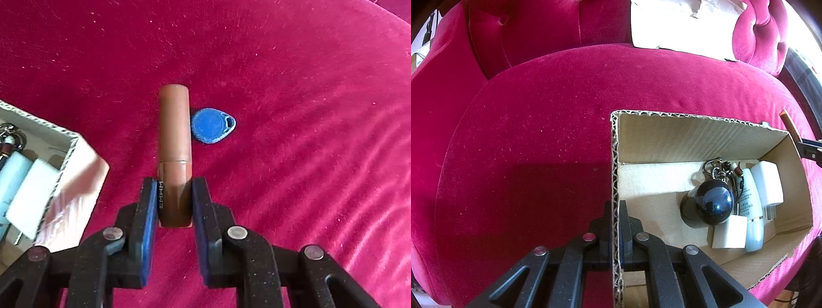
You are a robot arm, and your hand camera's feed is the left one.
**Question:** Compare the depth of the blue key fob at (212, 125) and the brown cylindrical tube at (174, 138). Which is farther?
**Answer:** The blue key fob, it's more distant.

